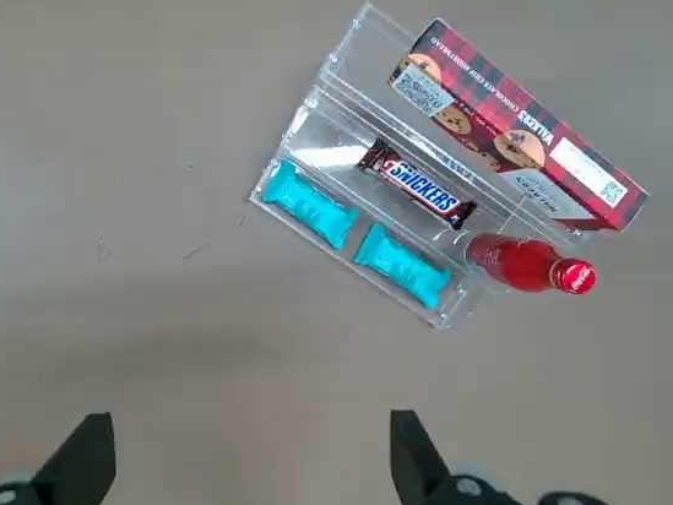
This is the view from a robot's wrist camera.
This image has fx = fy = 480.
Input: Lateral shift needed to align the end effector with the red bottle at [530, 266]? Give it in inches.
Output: Right by 9.3 inches
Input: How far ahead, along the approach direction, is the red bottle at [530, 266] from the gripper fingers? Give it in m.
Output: Around 0.282 metres
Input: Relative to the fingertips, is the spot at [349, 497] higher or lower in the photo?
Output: Lower
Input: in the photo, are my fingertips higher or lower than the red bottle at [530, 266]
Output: Lower
